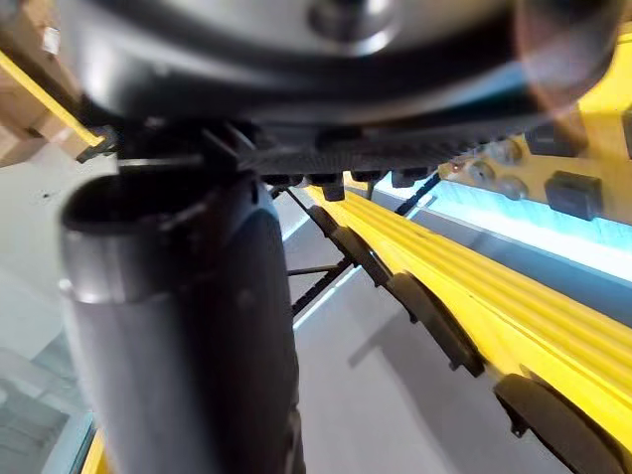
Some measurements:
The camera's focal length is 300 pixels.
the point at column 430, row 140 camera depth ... 7cm
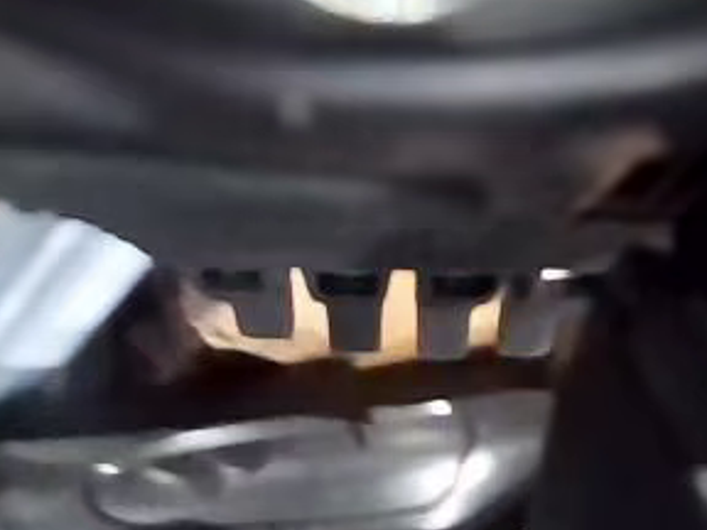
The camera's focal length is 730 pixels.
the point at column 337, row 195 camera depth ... 6cm
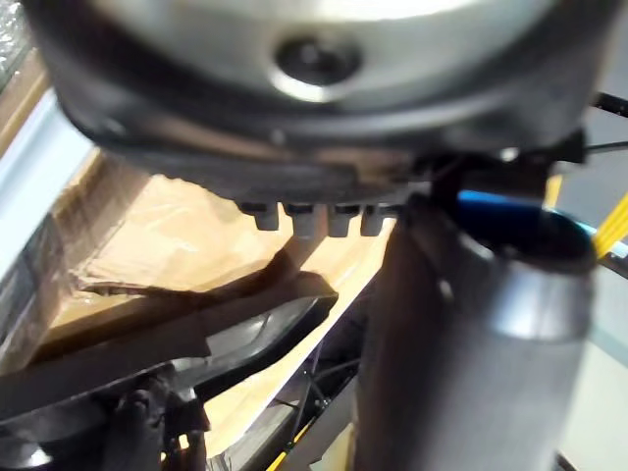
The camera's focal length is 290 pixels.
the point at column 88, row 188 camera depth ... 13cm
